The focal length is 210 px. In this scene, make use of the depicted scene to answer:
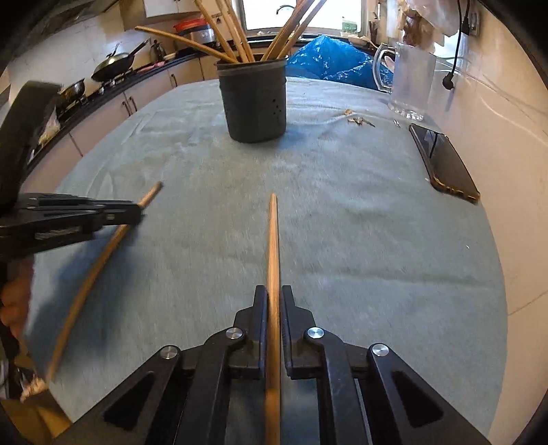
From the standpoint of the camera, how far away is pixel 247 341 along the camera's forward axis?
0.240 feet

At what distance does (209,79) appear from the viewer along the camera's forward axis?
1.279 metres

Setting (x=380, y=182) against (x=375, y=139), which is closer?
(x=380, y=182)

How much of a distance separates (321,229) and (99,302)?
195mm

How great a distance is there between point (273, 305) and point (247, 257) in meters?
0.046

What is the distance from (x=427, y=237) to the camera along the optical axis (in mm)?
144

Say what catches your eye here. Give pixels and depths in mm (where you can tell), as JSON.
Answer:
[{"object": "blue bag", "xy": [329, 62], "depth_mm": 533}, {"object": "clear glass jug", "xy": [408, 82]}, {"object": "black phone", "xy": [445, 164]}]

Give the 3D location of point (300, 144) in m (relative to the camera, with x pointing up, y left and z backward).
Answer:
(0.106, -0.035, -0.225)

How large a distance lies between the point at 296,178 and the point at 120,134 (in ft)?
1.321

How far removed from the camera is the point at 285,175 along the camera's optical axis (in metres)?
0.194

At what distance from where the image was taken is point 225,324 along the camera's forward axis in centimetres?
12.0

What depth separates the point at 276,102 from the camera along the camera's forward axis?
0.197m

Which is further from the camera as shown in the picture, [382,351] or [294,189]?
[294,189]

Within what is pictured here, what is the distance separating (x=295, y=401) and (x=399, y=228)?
150mm

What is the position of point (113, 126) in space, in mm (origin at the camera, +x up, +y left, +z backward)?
(589, 840, -779)

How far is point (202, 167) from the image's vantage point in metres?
0.211

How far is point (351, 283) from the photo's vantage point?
0.425ft

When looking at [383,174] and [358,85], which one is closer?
[383,174]
